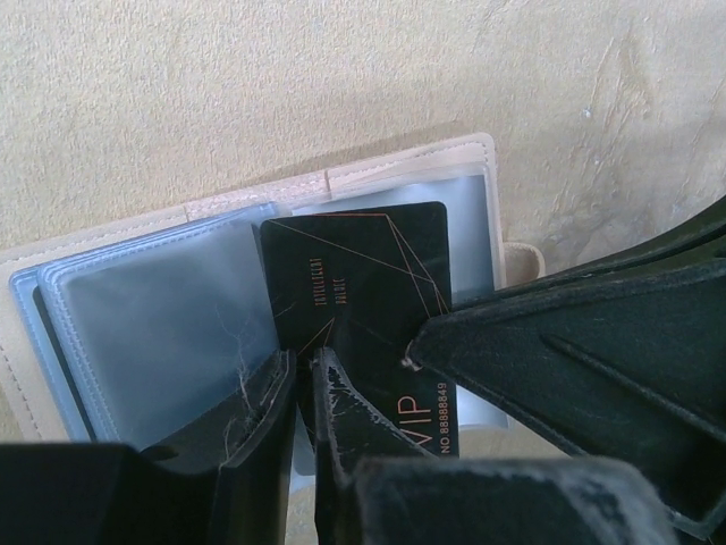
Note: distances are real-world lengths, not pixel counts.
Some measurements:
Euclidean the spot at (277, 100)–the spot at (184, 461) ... 11.0 cm
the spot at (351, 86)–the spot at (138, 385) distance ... 11.0 cm
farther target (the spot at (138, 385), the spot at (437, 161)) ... the spot at (437, 161)
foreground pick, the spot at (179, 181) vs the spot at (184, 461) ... the spot at (184, 461)
